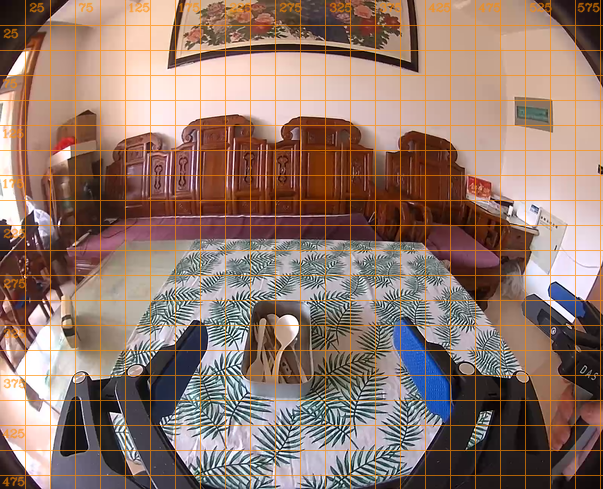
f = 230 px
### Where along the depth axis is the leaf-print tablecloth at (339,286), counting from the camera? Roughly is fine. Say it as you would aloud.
six hundred fifty-three millimetres

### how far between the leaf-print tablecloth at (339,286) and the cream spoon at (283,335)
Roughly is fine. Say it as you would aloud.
two hundred fifty-four millimetres

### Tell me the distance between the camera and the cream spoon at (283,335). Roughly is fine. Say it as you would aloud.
four hundred fifty-nine millimetres

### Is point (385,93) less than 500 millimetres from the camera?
no

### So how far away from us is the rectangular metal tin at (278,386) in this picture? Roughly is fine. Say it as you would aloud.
three hundred twenty-nine millimetres

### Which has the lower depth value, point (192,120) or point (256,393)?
point (256,393)

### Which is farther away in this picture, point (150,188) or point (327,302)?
point (150,188)

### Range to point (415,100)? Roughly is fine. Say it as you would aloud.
one thousand two hundred fifty-five millimetres

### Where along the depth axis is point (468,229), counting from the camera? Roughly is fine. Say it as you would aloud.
one thousand four hundred one millimetres

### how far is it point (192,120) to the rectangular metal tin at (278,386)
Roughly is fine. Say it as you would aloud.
one thousand seven hundred millimetres

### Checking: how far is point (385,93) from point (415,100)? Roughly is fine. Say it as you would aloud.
two hundred fifty millimetres

